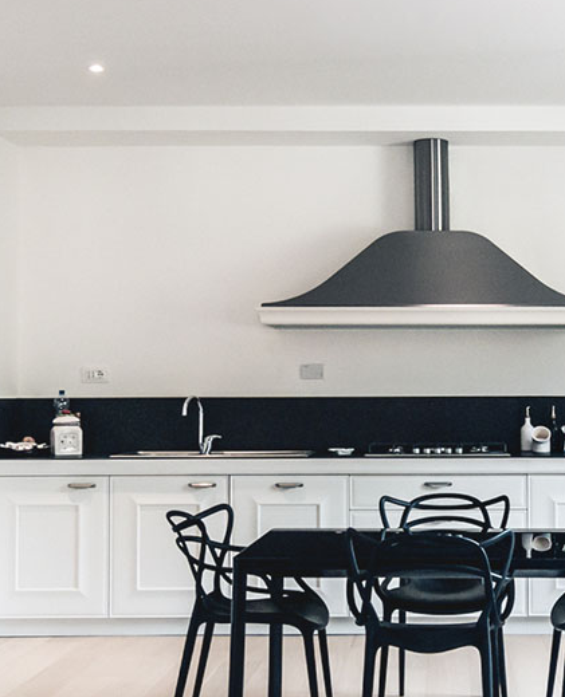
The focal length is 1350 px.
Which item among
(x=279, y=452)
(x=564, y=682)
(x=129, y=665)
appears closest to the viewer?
(x=564, y=682)

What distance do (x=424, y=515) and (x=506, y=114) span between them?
210cm

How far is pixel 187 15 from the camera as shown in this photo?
17.5 ft

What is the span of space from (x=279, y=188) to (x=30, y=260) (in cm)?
146

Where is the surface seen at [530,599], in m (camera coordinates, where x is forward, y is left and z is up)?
(6.83, -1.25, -1.27)

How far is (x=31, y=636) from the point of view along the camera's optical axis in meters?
6.78

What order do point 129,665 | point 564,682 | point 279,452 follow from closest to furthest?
point 564,682 → point 129,665 → point 279,452

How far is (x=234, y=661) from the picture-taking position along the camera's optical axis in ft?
13.8

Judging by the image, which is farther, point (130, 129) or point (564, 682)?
point (130, 129)

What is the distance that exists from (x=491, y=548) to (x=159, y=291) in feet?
11.9

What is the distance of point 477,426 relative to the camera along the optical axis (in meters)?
7.40

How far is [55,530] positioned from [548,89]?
10.7ft

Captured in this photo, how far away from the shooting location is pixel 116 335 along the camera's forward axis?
7.55 meters

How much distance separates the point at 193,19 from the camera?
212 inches

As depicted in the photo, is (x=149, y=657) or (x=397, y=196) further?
(x=397, y=196)

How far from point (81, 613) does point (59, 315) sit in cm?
175

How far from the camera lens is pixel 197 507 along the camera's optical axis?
6720mm

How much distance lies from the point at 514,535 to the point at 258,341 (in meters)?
3.24

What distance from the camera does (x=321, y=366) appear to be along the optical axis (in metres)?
7.52

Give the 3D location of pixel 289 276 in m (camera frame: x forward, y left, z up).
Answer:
(7.55, -0.03, 0.40)

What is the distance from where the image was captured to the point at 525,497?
6782 mm

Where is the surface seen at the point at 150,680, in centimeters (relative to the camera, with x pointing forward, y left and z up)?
(577, 57, -144)
